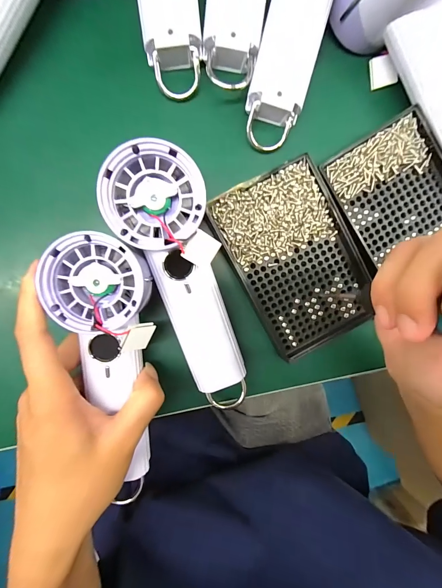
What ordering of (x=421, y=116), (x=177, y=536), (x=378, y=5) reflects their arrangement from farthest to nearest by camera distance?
(x=177, y=536) > (x=421, y=116) > (x=378, y=5)

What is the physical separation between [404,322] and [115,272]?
16.5cm

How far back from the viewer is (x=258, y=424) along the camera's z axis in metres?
0.336

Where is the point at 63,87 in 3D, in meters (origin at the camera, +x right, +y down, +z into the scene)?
(-0.134, -0.177, 0.244)

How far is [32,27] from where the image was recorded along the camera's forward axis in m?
0.210

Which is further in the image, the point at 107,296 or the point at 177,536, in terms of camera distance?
the point at 177,536

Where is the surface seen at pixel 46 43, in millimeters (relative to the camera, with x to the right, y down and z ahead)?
(-135, -193, 221)

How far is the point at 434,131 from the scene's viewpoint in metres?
0.222

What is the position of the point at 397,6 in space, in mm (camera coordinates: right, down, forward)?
(115, -189, 190)

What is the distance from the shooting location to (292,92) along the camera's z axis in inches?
8.13

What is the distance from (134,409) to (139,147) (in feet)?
0.531

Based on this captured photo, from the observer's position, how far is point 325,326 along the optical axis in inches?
9.35

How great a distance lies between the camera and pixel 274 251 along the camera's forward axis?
22.8 cm

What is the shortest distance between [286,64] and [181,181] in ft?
0.399

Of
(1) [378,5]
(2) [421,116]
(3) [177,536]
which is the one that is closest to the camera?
(1) [378,5]

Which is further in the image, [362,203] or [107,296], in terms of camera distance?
[362,203]

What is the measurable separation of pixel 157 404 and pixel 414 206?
24.8cm

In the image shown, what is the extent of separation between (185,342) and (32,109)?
23.9cm

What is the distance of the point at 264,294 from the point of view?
0.232m

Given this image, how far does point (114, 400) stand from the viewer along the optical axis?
20.0 cm

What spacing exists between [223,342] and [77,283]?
10.9cm

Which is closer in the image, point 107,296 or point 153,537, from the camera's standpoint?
point 107,296

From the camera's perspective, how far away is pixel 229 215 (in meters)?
0.219
